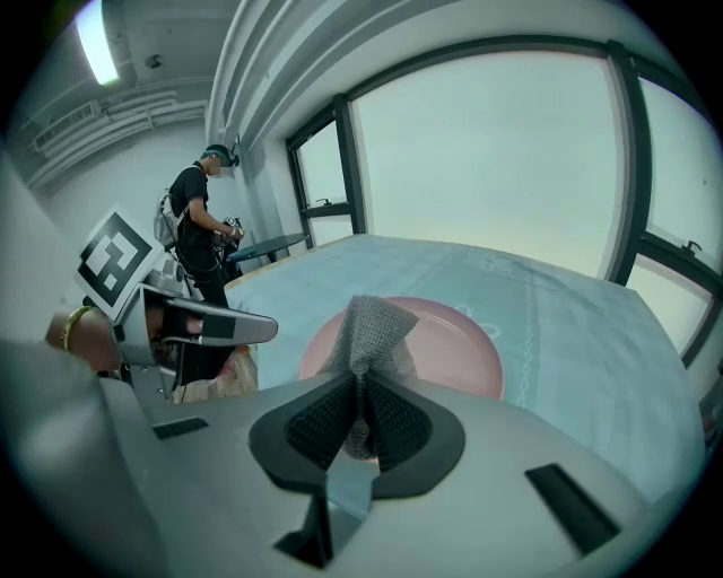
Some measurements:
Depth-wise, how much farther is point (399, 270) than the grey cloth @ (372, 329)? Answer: Around 0.375 meters
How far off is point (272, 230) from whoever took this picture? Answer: Around 1.999 meters
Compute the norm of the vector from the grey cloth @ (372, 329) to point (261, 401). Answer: Around 0.075 meters
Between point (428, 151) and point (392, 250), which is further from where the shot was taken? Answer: Point (428, 151)
